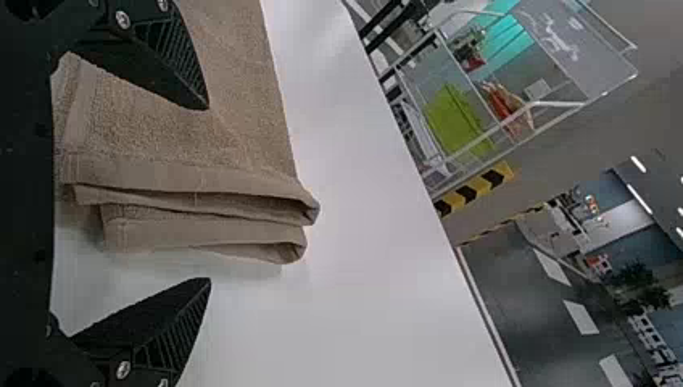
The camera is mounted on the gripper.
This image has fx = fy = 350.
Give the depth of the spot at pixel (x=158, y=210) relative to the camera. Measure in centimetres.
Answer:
19.8
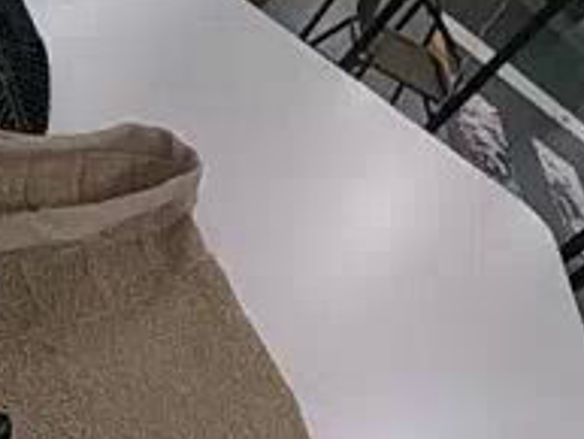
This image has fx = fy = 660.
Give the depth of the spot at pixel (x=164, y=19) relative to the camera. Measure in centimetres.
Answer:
55.5
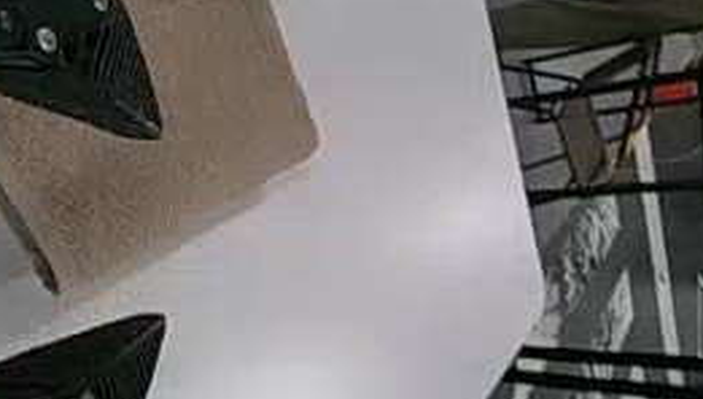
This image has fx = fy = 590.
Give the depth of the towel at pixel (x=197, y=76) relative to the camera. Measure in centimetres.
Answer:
32.5
